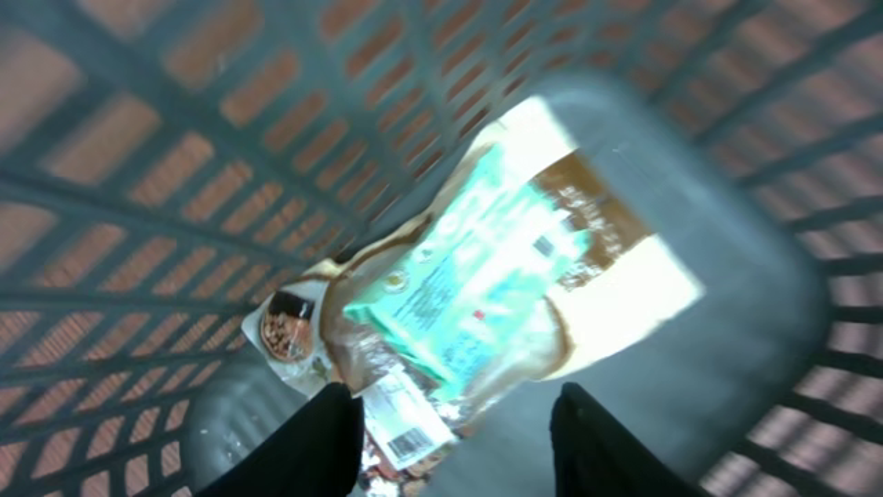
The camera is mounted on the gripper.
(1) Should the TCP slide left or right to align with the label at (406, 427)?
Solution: Left.
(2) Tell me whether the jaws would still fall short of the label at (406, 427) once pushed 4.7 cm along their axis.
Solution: Yes.
